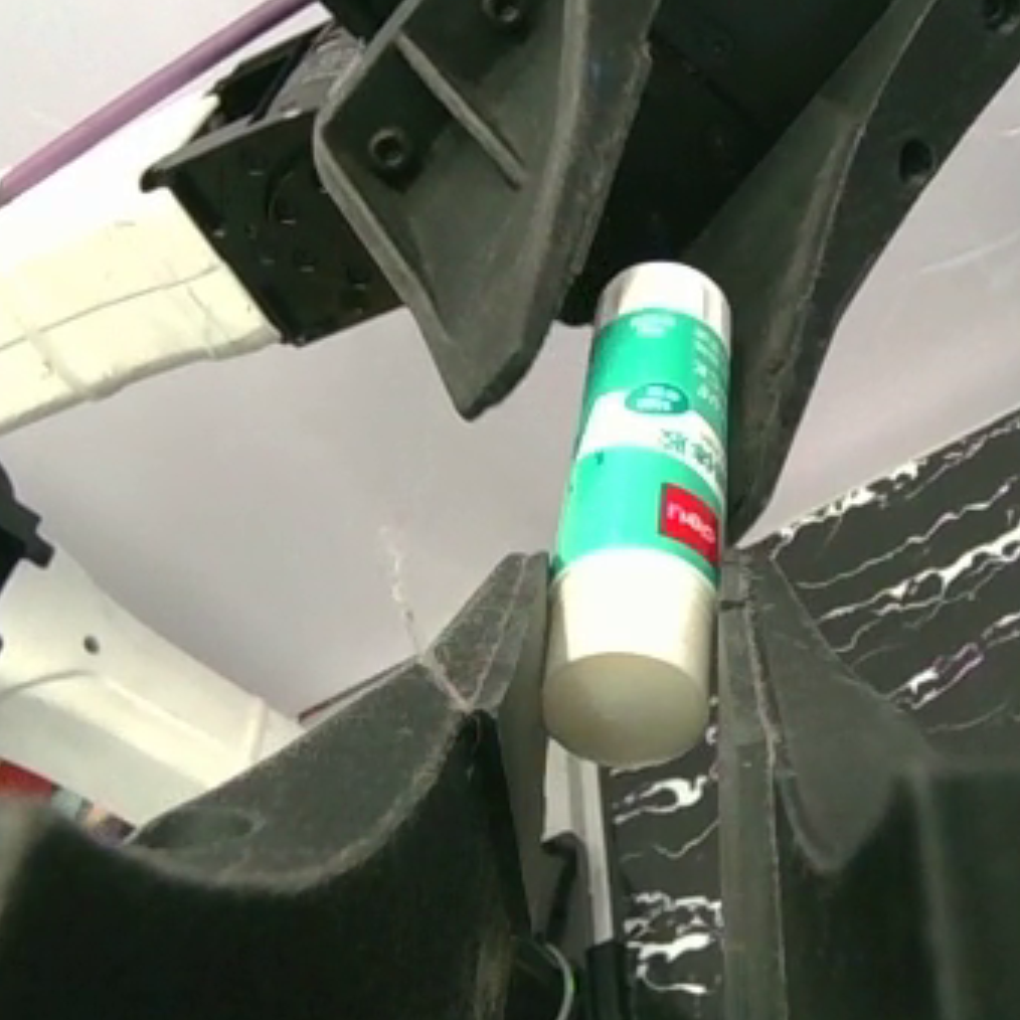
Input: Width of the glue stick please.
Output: 1.7 cm.
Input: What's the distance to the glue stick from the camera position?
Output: 13.6 cm.
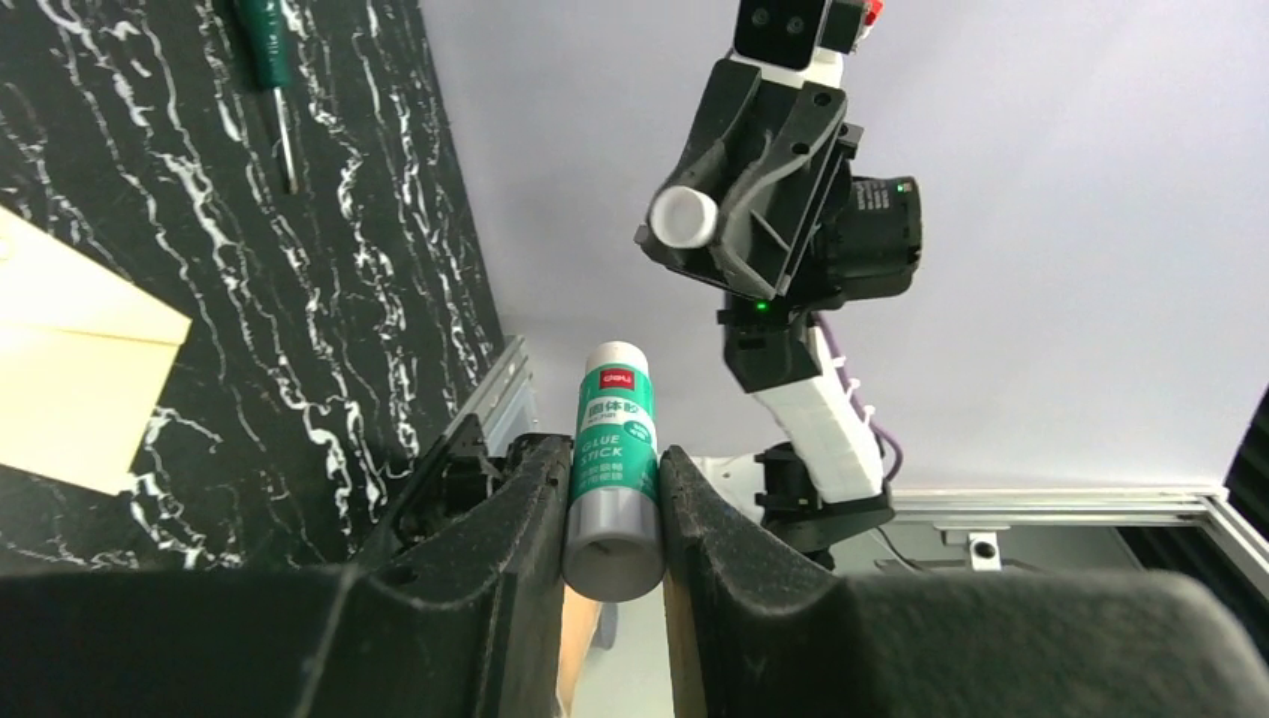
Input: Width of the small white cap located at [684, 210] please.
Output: 2.5 cm.
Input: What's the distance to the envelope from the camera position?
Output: 33.8 cm.
